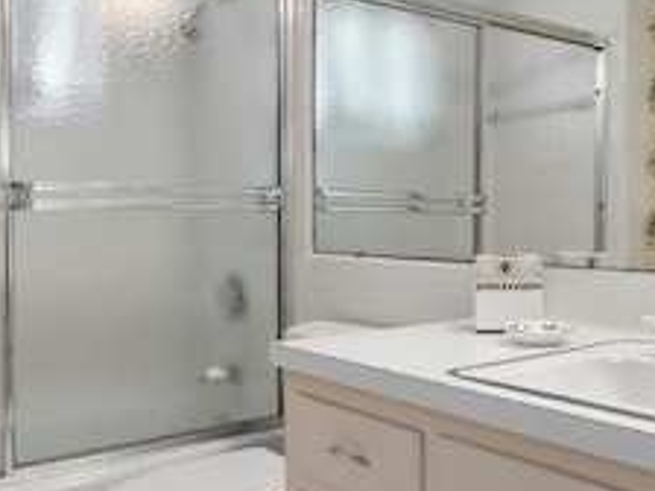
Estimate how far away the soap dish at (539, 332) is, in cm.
142.2
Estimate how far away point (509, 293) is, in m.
1.60
